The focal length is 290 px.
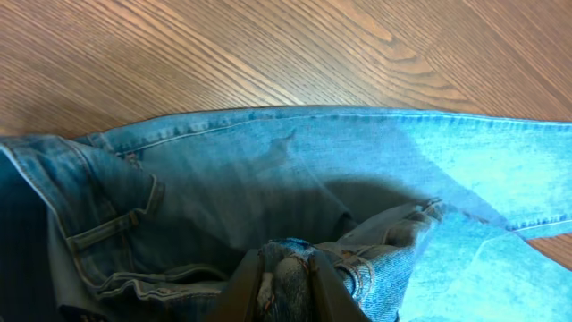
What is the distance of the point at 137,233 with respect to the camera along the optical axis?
0.284 m

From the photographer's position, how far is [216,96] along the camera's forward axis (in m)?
0.293

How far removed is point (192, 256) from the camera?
29.9cm

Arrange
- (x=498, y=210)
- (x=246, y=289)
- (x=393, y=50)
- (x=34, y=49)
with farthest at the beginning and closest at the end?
(x=498, y=210) → (x=393, y=50) → (x=34, y=49) → (x=246, y=289)

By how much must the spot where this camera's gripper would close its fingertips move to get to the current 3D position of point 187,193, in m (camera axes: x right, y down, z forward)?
(-0.101, -0.001, 0.201)

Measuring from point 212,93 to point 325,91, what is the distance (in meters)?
0.122

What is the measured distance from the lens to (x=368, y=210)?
0.354 m

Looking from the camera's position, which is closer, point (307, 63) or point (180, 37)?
point (180, 37)

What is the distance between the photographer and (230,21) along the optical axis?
11.32 inches

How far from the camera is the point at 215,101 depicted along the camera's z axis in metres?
0.294

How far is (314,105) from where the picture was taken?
1.047ft

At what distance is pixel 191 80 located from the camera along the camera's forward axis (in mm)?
286

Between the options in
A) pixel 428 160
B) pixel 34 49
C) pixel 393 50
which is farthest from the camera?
pixel 428 160

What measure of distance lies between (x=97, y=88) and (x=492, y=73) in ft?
1.494

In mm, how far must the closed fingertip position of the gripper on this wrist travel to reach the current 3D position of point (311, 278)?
18

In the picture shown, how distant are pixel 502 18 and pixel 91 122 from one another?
0.487 metres

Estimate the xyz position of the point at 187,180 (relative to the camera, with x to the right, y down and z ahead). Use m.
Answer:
(-0.102, 0.019, 0.296)

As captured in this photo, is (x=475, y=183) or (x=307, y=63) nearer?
(x=307, y=63)

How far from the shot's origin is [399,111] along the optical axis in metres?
0.345

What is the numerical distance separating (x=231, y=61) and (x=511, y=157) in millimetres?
391

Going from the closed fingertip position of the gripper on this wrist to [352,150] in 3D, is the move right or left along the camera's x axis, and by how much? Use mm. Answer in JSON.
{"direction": "right", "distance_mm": 77}

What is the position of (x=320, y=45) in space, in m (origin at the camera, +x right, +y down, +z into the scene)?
(0.036, -0.126, 0.312)

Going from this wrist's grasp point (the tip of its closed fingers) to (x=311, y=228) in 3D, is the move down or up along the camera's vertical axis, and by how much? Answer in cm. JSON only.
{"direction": "down", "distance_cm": 4.2}

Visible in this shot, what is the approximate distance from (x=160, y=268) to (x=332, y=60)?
28.3cm

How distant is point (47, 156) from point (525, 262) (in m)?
0.601

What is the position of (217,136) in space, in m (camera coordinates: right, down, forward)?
(-0.071, -0.026, 0.300)

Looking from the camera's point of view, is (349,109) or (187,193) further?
(349,109)
